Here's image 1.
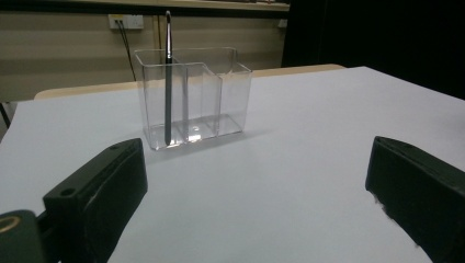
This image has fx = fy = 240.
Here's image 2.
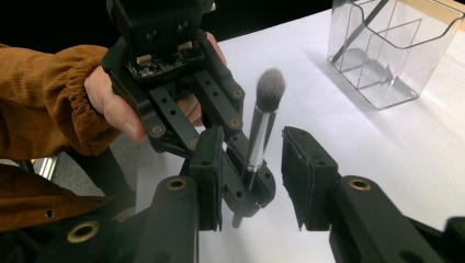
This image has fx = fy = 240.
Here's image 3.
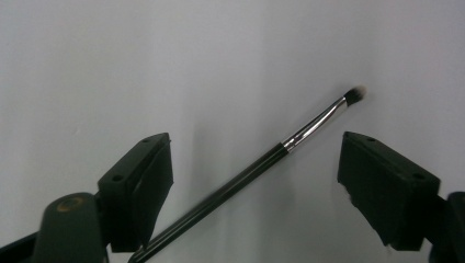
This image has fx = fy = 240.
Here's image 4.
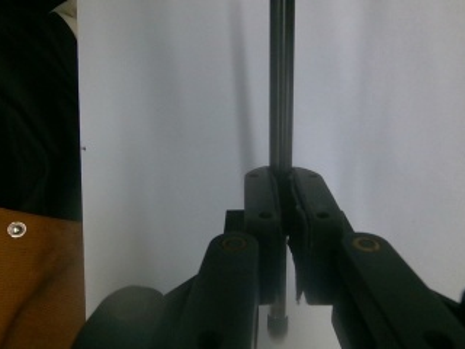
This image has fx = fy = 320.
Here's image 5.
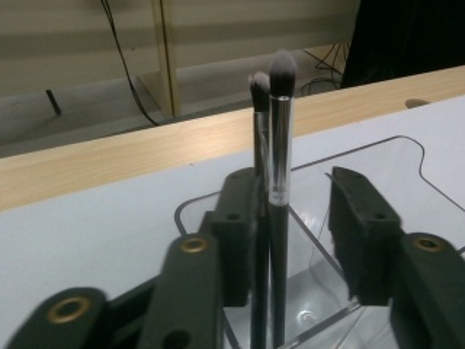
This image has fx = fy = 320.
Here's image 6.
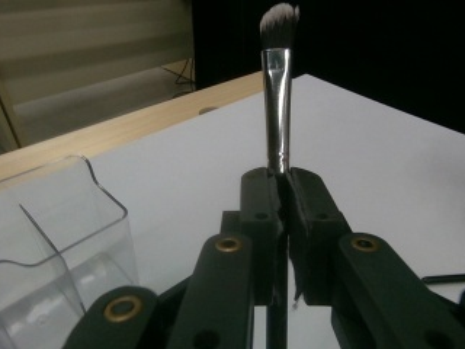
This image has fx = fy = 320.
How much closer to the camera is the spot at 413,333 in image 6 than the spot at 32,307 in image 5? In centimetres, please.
14.7
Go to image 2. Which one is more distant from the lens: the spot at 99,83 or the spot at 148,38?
spot at 99,83
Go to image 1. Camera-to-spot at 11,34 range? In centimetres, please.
107.2
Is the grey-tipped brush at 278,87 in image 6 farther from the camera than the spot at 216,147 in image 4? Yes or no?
no
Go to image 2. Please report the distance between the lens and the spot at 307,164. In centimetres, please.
7.6
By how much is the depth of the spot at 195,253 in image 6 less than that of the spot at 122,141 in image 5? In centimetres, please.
6.6
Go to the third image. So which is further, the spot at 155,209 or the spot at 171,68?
spot at 171,68
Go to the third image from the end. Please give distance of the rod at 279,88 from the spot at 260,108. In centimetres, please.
8.9
